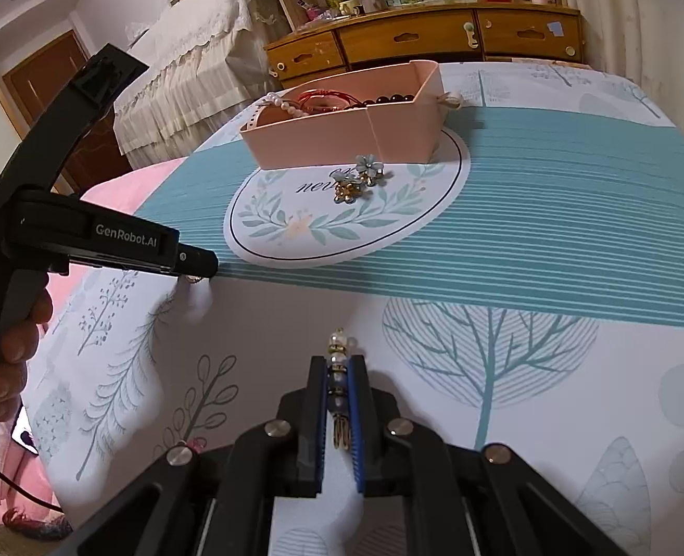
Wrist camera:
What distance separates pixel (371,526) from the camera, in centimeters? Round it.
Roughly 9 cm.
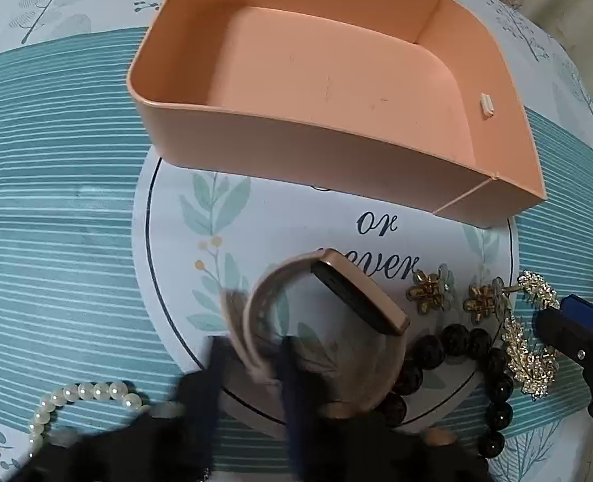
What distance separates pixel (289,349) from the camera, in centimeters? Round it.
Roughly 11 cm.
